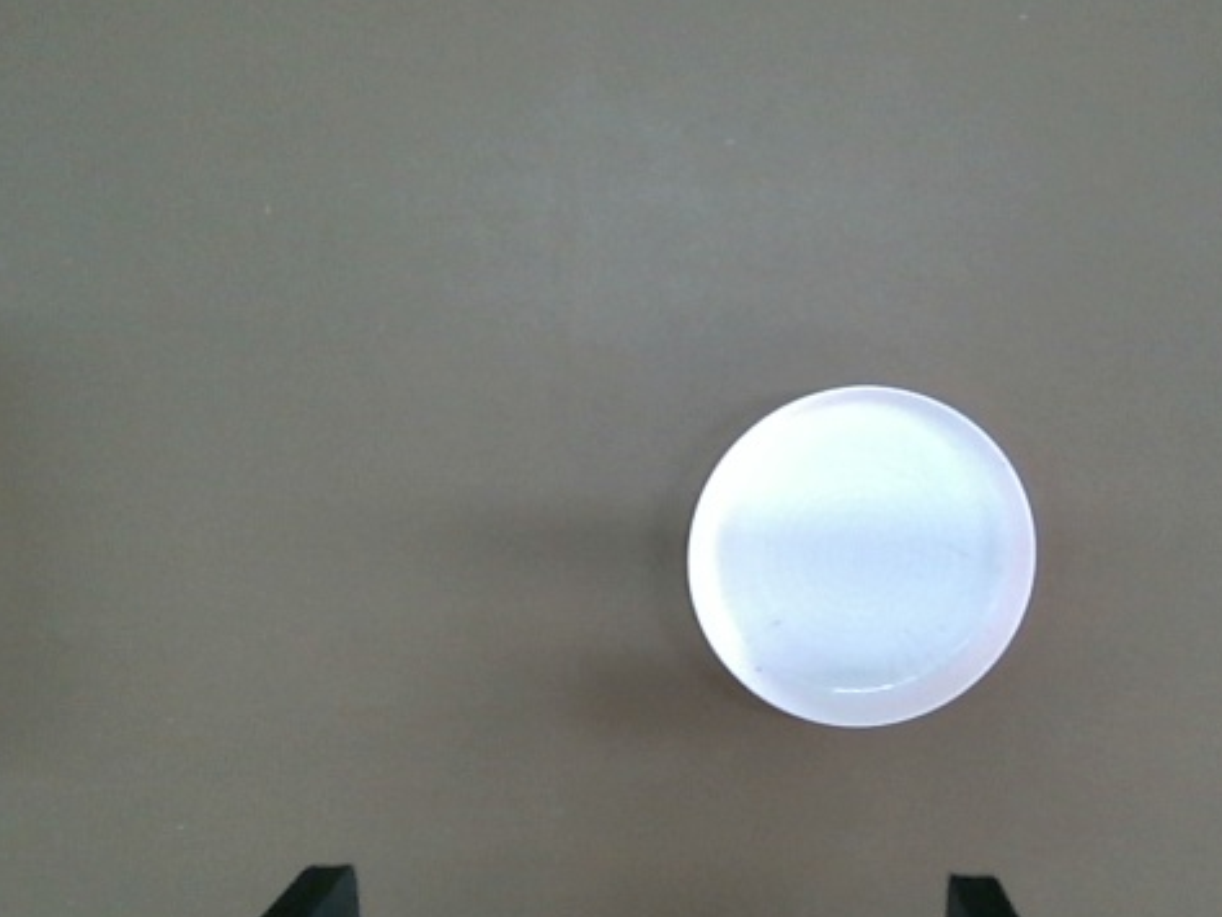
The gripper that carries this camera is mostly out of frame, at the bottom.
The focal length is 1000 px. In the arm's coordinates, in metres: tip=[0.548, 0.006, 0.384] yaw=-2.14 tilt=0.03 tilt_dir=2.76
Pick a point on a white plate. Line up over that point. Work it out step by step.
White plate: pixel (861, 548)
Spot straight below the gripper: (695, 541)
Offset right in the picture ≈ 0.090 m
Offset up in the picture ≈ -0.008 m
Picture right, in the arm's axes = (cos(yaw), sin(yaw)) = (cos(-2.14), sin(-2.14)) = (-0.539, -0.842)
Picture up, in the arm's axes = (-sin(yaw), cos(yaw)) = (0.842, -0.539)
Move = offset right × picture right + offset up × picture up = 0.090 × (-0.539, -0.842) + (-0.008) × (0.842, -0.539) = (-0.055, -0.071) m
Target = tip + move = (0.548, 0.006) + (-0.055, -0.071) = (0.493, -0.065) m
Length of the move = √((-0.055)² + (-0.071)²) = 0.090 m
Lined up before moving (within 0.02 m)? 0.090 ≥ 0.02, so no
